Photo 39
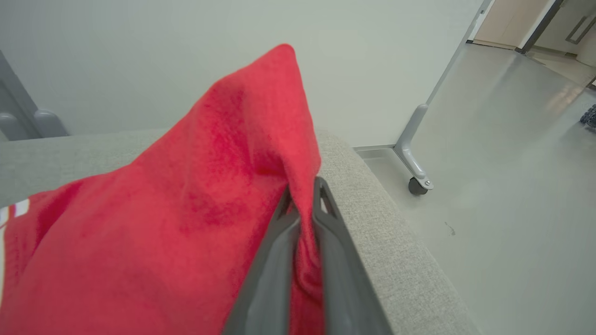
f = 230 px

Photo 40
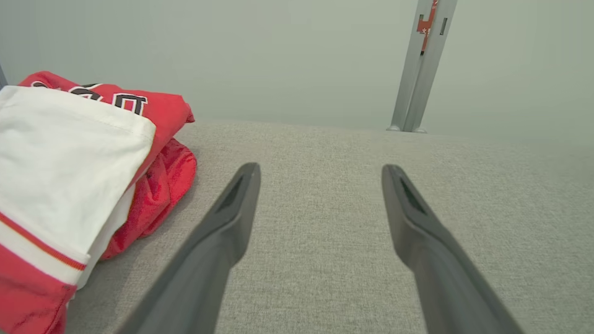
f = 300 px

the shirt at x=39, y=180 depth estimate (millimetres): 188
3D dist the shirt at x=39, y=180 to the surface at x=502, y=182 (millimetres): 416
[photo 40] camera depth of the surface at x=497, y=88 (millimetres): 679
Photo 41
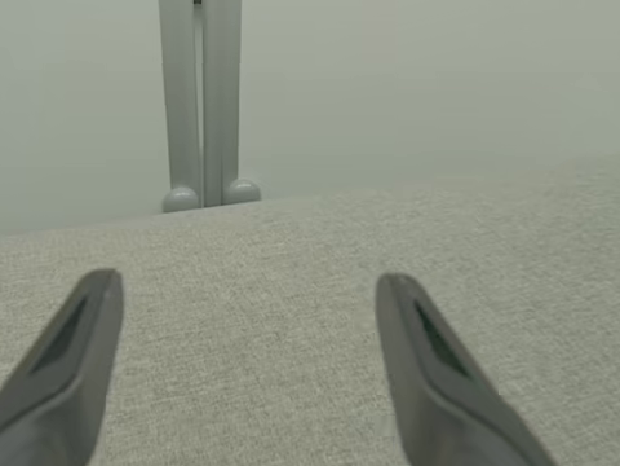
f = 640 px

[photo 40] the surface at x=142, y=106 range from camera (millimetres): 261
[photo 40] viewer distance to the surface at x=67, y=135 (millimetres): 211
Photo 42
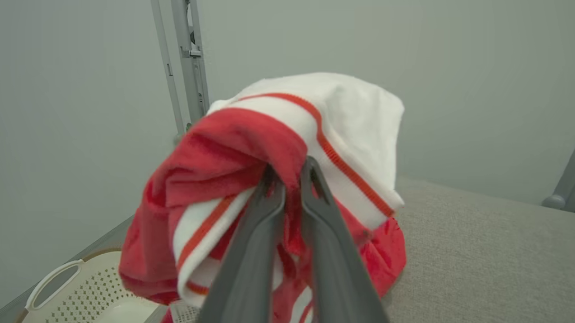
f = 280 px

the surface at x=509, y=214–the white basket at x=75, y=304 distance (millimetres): 750
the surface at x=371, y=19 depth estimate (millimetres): 600
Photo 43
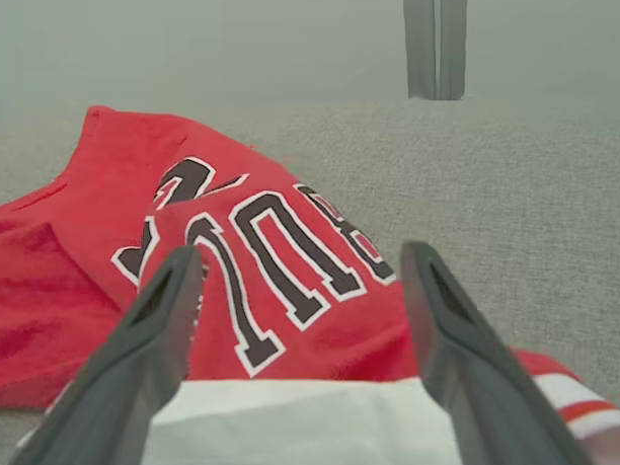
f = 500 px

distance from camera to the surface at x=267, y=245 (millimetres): 178
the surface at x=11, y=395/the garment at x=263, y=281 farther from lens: surface at x=11, y=395
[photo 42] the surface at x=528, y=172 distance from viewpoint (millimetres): 602
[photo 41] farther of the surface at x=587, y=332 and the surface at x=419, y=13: surface at x=419, y=13
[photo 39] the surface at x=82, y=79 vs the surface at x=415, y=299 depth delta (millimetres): 248
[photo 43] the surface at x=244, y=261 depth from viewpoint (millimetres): 173
